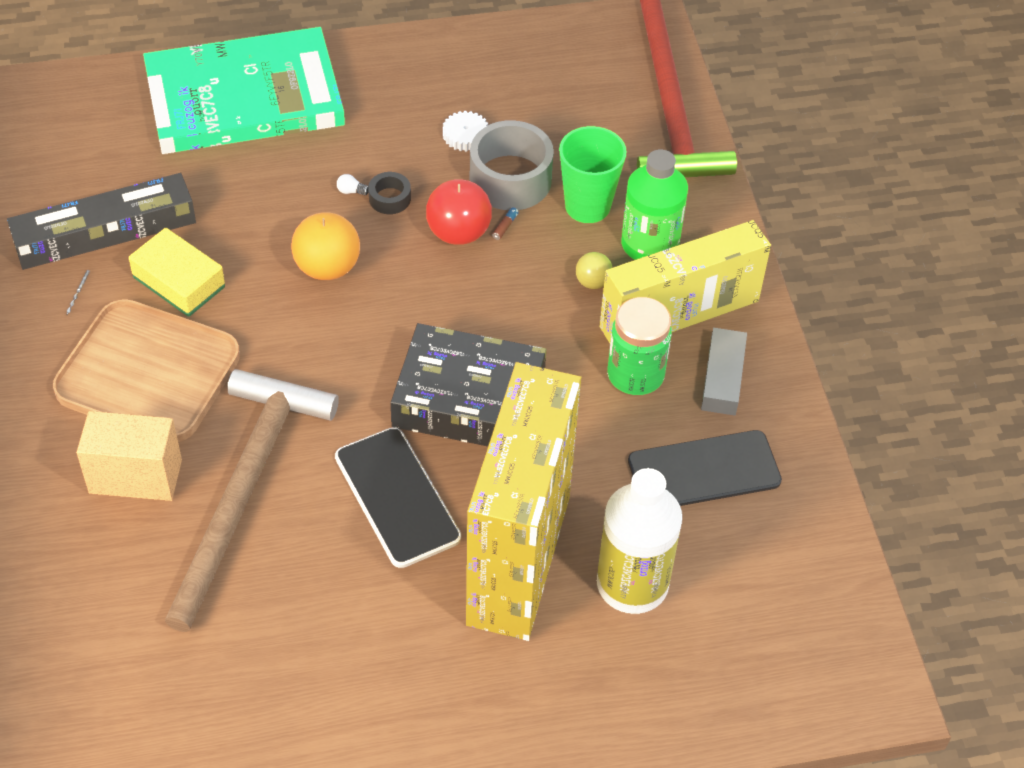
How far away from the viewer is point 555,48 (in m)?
2.143

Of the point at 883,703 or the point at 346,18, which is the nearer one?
the point at 883,703

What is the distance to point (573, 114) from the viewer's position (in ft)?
6.817

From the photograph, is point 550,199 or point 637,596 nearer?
point 637,596

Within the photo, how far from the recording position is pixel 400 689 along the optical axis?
64.19 inches

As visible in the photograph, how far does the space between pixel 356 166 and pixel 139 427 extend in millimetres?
462

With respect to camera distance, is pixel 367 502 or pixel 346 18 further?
pixel 346 18

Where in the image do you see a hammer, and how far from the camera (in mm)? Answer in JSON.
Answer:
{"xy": [676, 104], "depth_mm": 2056}

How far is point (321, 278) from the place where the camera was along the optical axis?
189.3 cm

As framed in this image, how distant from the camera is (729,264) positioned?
1.835 m

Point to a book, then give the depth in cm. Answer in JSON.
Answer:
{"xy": [243, 90], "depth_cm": 205.5}

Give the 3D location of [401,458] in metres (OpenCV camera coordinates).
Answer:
(-0.110, 0.074, 1.773)

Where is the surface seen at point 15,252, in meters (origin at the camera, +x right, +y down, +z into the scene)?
(-0.540, -0.143, 1.929)

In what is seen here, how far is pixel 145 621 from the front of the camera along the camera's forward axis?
65.56 inches

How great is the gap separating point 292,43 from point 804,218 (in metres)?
1.186

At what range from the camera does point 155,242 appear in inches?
74.69

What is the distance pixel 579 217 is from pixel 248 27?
1.473 m

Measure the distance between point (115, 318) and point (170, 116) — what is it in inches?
11.11

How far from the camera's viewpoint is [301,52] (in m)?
2.095
